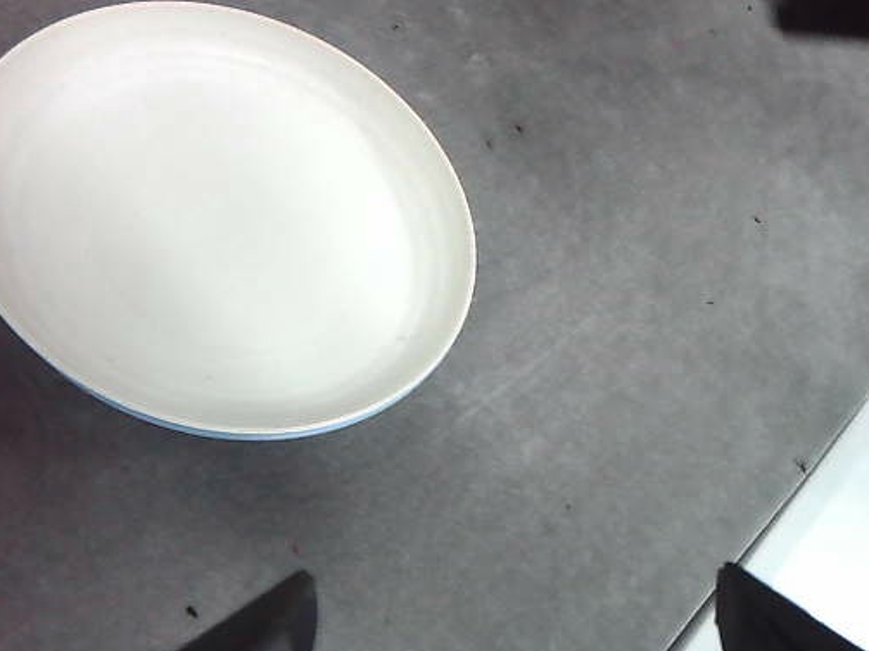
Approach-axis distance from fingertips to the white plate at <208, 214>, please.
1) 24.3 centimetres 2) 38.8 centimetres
1

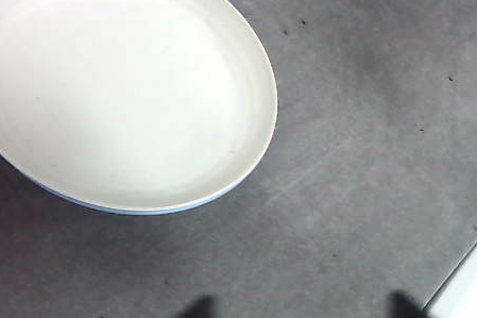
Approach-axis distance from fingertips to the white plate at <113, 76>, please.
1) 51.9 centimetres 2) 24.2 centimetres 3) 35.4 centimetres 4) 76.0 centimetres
2

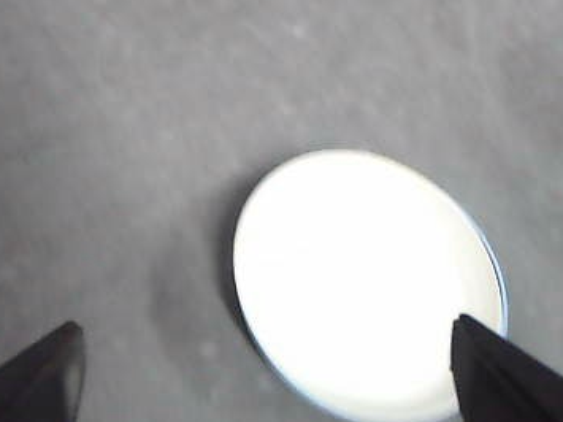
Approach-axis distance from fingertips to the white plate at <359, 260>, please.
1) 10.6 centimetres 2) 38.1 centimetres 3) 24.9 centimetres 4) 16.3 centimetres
2

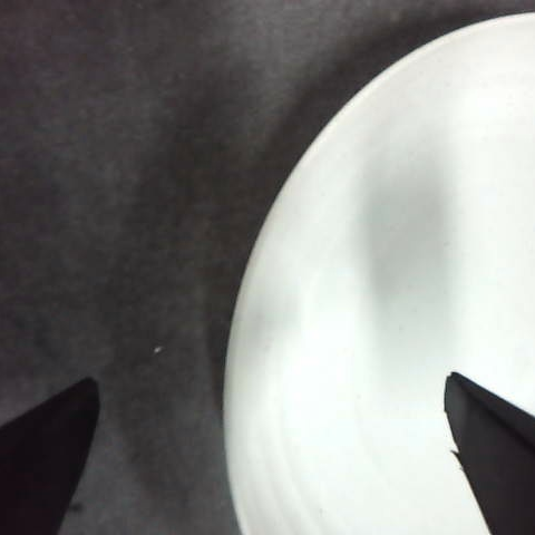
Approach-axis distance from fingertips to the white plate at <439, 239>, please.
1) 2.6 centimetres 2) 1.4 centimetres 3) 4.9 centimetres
3

